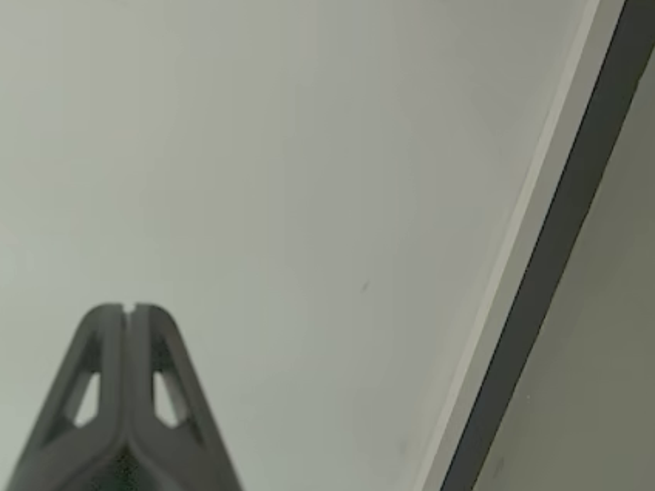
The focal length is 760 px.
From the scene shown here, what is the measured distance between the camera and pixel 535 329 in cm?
83.8

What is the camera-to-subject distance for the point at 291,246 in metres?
0.72

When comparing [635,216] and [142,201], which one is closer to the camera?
[142,201]

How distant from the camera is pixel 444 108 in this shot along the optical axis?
0.70 meters

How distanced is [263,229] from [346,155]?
9.8 cm

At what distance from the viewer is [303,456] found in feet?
2.76

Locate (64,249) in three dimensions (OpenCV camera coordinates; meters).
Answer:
(-0.235, 0.002, 0.654)

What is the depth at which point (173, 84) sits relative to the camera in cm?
61.7

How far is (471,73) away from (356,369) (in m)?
0.31

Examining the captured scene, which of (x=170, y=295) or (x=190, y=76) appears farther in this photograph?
(x=170, y=295)

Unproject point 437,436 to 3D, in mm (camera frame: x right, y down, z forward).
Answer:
(117, 209, 873)

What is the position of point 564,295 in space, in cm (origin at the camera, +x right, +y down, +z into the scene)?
(22.5, 5.0, 81.5)

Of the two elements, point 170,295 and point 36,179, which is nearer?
point 36,179

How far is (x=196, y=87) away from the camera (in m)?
0.62

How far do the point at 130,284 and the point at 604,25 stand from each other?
456 millimetres

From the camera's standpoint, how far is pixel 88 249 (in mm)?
661

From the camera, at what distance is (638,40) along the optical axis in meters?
0.72

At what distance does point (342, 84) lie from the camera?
66.1 cm

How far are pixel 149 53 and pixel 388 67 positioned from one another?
0.659ft

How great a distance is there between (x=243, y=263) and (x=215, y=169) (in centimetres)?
9.9

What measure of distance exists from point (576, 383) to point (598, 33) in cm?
32.2
